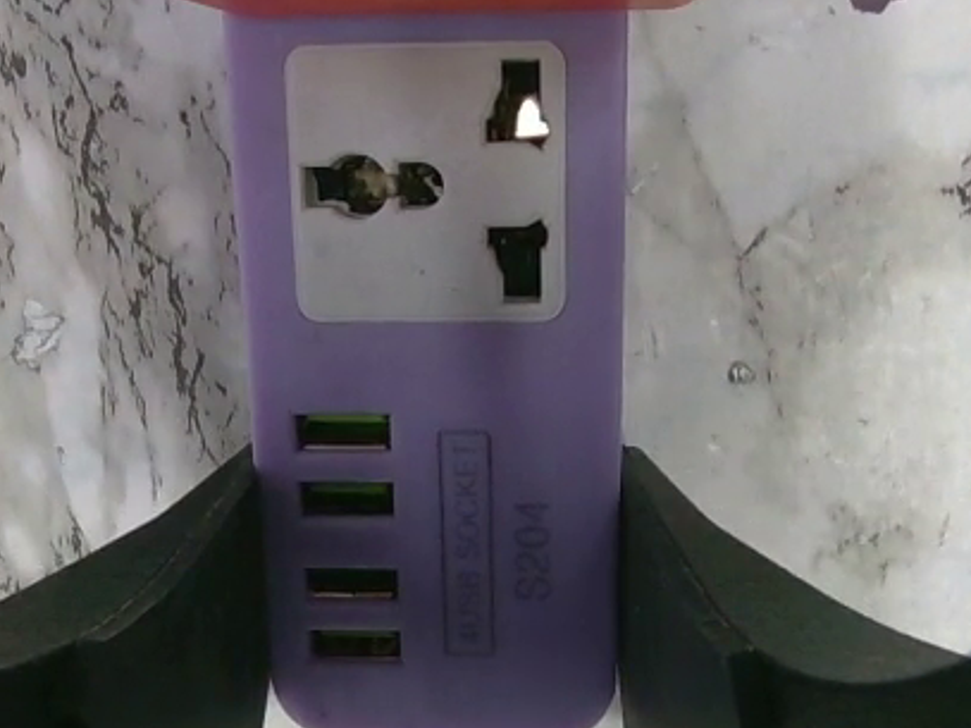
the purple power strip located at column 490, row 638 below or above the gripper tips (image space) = below
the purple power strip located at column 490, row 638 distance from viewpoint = 128 mm
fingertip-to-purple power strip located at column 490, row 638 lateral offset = right: 7 mm
